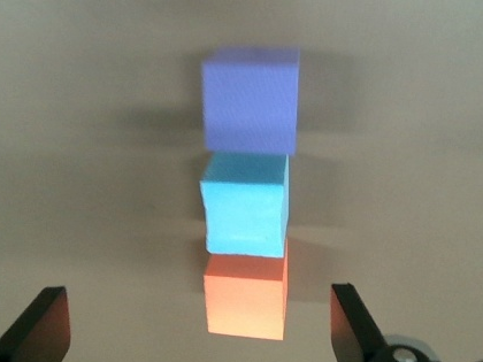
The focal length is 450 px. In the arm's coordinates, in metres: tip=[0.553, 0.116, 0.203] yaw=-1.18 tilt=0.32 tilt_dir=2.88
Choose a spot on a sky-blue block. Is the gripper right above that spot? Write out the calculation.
Sky-blue block: at (243, 185)
Where the gripper would land: (251, 148)
Error right in the image ≈ -0.005 m
Error up in the image ≈ -0.027 m
Image right, in the arm's axes = (cos(yaw), sin(yaw)) = (cos(-1.18), sin(-1.18)) = (0.381, -0.925)
Image up, in the arm's axes = (-sin(yaw), cos(yaw)) = (0.925, 0.381)
Move = error right × image right + error up × image up = -0.005 × (0.381, -0.925) + (-0.027) × (0.925, 0.381) = (-0.027, -0.006) m
Target = tip + move = (0.553, 0.116) + (-0.027, -0.006) = (0.526, 0.110) m
Distance to move = √((-0.027)² + (-0.006)²) = 0.028 m
Lined up (within 0.02 m)? 0.028 ≥ 0.02, so no
